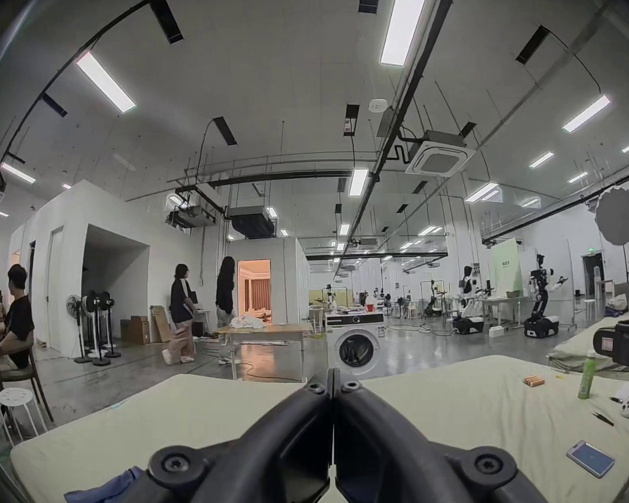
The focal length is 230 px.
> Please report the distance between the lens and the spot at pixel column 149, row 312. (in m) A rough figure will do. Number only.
4.4
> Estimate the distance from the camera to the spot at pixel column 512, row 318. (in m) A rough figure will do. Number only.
4.2
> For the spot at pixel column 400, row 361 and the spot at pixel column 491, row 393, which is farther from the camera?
spot at pixel column 400, row 361
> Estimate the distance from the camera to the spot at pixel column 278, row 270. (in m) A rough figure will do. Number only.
7.3
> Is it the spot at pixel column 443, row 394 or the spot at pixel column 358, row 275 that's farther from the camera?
spot at pixel column 358, row 275
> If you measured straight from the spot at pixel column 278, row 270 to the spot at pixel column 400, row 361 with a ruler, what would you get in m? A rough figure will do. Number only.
5.1
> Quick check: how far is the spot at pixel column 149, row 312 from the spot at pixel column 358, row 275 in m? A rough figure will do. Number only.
7.2
